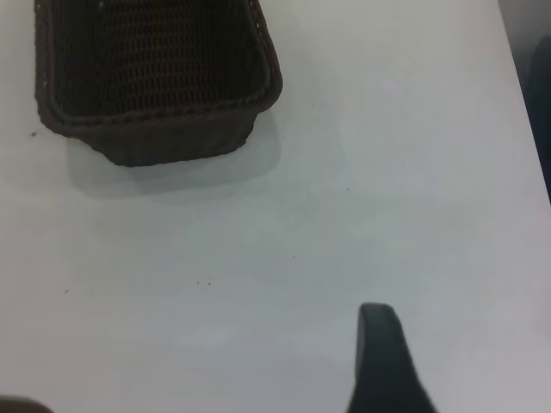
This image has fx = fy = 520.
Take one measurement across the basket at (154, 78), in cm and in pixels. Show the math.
True size ≈ 19.8 cm
Edges: (35, 83), (281, 83)
Size in the image = 281 - 35 = 246 px
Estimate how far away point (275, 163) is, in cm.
52.5
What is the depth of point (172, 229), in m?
0.48
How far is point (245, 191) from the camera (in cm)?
50.6
